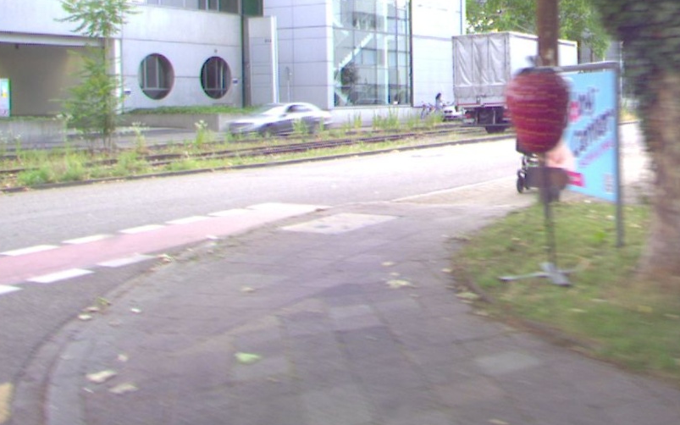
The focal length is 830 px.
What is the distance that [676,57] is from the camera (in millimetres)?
4454

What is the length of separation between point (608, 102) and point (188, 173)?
509 inches

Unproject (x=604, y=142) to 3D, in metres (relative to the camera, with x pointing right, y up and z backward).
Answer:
(2.34, 0.58, -7.15)

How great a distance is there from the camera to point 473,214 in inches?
386

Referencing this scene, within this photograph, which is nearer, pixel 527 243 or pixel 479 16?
pixel 527 243

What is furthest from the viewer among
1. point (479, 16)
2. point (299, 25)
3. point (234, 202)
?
point (479, 16)

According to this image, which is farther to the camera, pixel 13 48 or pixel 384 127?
pixel 13 48

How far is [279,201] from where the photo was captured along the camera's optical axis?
12.7 m

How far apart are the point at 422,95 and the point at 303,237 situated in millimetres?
47593

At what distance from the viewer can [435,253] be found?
24.7ft

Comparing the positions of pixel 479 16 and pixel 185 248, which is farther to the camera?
pixel 479 16

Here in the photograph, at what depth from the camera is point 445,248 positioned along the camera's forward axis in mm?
7712

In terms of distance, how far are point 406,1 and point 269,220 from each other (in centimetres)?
4519

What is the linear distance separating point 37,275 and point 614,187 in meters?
5.03

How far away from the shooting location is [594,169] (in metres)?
7.35

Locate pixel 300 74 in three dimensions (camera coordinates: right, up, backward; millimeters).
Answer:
(-2193, 7643, -49057)

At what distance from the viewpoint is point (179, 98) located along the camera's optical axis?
4896 centimetres

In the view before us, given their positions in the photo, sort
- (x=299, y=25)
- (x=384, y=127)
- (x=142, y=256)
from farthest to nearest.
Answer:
(x=299, y=25) → (x=384, y=127) → (x=142, y=256)

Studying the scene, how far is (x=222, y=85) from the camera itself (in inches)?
2290

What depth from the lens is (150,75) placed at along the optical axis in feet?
167

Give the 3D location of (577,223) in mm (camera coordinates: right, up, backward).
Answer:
(2461, -137, -8447)

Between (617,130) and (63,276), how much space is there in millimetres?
4931

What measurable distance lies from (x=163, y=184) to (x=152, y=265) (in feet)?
26.2
